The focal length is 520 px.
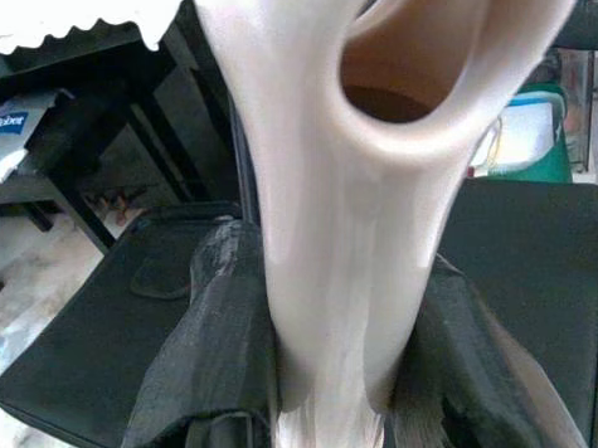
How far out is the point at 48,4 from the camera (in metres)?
0.719

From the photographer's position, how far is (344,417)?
0.268 ft

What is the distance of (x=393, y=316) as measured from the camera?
0.215 feet

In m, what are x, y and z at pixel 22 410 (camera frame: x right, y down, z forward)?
(-0.445, 0.300, 0.805)

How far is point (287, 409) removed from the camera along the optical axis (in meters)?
0.083

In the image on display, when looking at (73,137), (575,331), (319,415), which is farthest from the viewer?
(73,137)

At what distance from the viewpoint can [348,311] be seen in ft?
0.209

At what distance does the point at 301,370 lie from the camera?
0.073 metres

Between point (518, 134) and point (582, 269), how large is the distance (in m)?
0.459

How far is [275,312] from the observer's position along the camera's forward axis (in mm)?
69

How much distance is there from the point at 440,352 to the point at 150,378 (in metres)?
0.036

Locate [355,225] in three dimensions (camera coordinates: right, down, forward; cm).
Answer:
(0.6, 0.0, 5.7)

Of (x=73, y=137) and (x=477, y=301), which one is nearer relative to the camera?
(x=477, y=301)

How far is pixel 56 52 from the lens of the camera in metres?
0.799

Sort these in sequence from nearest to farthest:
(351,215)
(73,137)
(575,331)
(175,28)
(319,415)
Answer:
(351,215), (319,415), (575,331), (175,28), (73,137)

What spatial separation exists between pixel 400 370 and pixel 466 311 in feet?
0.048

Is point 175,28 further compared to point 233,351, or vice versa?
point 175,28

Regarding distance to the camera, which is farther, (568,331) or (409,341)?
(568,331)

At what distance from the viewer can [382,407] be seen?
0.085 m

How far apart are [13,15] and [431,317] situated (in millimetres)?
881

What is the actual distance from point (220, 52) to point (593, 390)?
451 mm

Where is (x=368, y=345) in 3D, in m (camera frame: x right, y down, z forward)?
(0.009, 0.016, 0.068)

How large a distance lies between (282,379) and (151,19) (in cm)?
69.9
